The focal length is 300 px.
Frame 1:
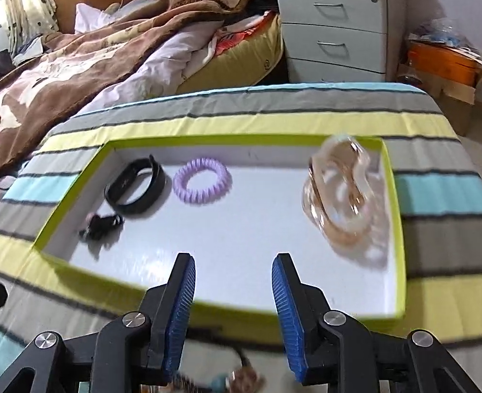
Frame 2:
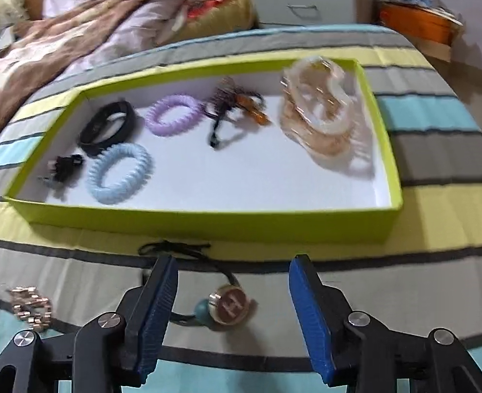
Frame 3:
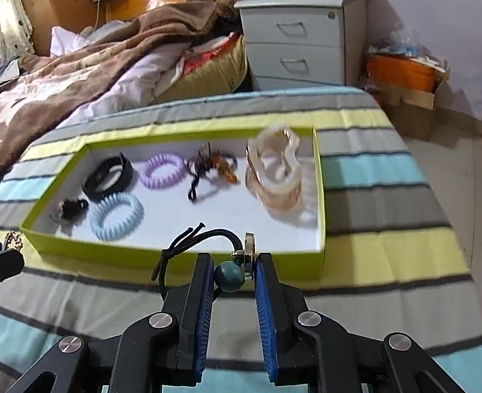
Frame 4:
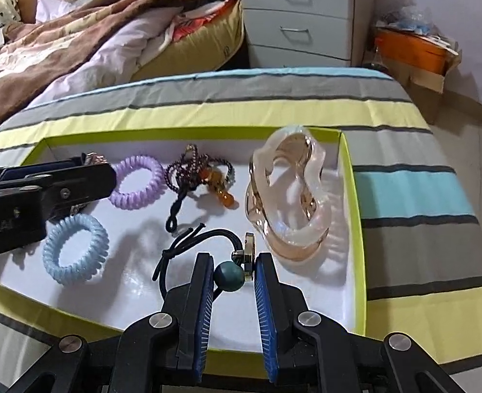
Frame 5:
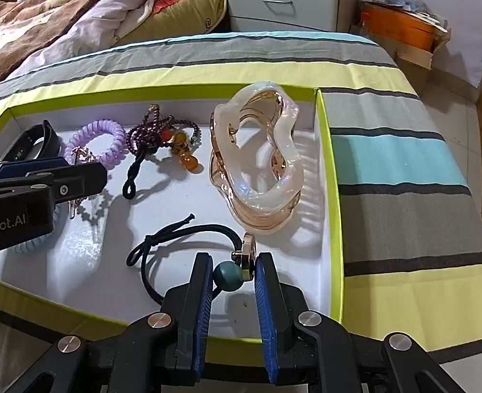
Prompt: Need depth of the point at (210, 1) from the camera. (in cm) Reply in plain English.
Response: Around 82.2 cm.

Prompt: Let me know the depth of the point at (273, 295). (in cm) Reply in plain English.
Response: 9.1 cm from the camera.

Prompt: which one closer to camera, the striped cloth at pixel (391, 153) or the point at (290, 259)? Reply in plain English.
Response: The point at (290, 259) is closer to the camera.

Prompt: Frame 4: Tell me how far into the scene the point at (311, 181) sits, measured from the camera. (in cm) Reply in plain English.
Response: I'd estimate 16.9 cm.

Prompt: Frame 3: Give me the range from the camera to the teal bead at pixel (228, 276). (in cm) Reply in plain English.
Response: It's roughly 11.5 cm from the lens.

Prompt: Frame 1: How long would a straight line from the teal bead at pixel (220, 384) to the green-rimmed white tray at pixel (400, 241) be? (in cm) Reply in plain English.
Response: Approximately 13.2 cm.

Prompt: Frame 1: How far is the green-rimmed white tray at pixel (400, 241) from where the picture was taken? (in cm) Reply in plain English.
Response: I'd say 15.8 cm.

